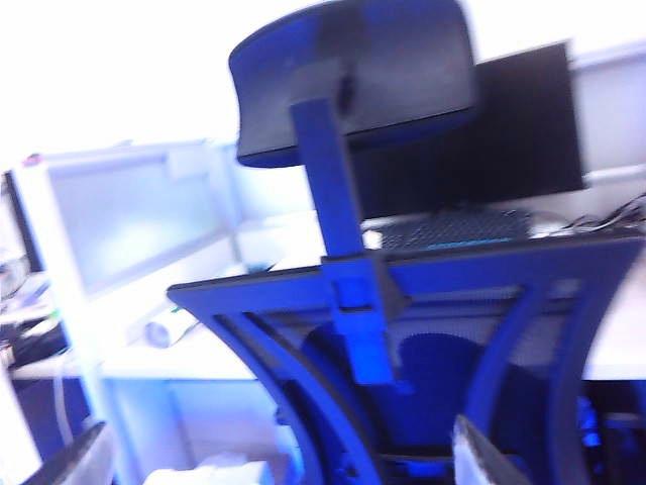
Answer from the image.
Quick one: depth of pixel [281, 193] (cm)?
146.5 cm
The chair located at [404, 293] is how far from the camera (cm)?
38.2 cm
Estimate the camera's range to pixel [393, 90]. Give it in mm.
380 mm
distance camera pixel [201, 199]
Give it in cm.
135.1 cm
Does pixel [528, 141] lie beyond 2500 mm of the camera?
Nope
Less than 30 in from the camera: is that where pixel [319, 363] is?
Yep
